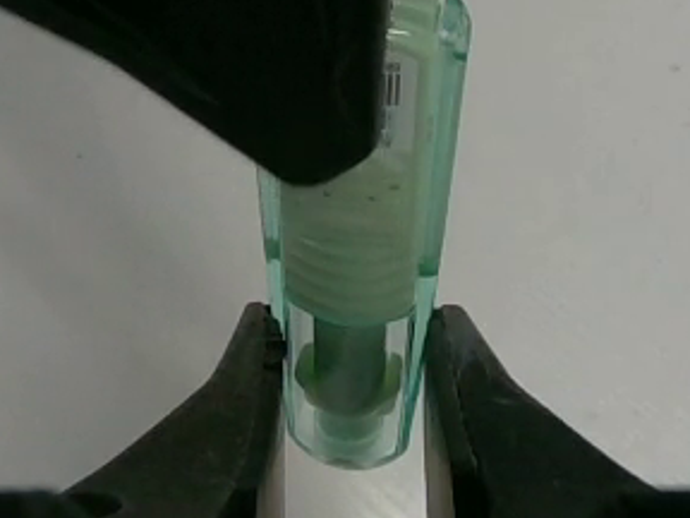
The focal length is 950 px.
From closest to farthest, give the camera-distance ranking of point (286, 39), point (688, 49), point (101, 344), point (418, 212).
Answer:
point (286, 39) < point (418, 212) < point (101, 344) < point (688, 49)

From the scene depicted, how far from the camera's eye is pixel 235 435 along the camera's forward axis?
0.10 meters

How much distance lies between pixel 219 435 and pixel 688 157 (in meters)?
0.28

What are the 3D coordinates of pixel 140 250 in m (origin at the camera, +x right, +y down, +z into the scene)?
(-0.068, -0.003, 0.317)

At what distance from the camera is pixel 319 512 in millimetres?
298

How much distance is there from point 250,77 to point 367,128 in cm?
1.4

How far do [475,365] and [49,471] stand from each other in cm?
21.8

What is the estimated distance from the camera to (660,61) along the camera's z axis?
1.128 feet

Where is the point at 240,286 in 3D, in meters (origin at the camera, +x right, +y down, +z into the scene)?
(-0.034, 0.009, 0.315)

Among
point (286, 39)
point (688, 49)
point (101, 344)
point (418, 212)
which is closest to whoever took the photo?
point (286, 39)

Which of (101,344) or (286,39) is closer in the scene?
(286,39)

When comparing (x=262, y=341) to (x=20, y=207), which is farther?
(x=20, y=207)

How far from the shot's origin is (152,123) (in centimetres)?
32.9

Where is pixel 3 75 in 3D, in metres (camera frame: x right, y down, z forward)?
(-0.120, -0.065, 0.331)

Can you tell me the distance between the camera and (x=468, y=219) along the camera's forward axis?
0.32 m

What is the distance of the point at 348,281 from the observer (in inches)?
4.89

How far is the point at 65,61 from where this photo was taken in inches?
13.13

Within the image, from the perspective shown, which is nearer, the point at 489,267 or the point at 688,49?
the point at 489,267

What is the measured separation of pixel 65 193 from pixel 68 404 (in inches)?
2.77

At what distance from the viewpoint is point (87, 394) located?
0.999 feet

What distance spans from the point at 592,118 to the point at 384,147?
0.805 feet

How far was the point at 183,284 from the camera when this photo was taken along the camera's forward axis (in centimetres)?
31.5
